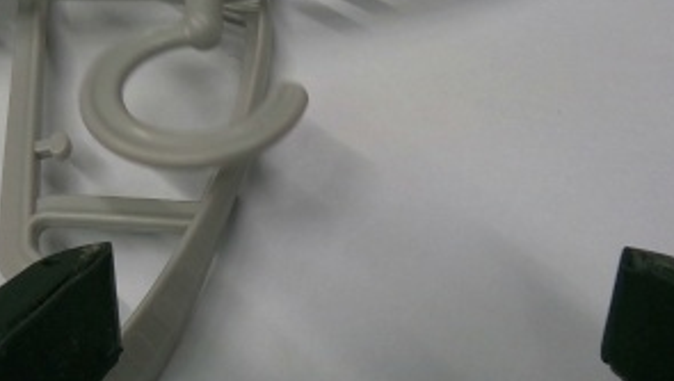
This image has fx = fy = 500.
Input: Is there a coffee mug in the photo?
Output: No, there's no mug.
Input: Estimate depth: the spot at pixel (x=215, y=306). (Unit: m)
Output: 0.14 metres
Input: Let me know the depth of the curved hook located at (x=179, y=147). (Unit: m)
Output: 0.15 metres
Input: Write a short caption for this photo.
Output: Grey plastic hanger on a white surface
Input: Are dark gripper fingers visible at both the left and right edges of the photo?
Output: Yes, there is one at each side near the bottom.
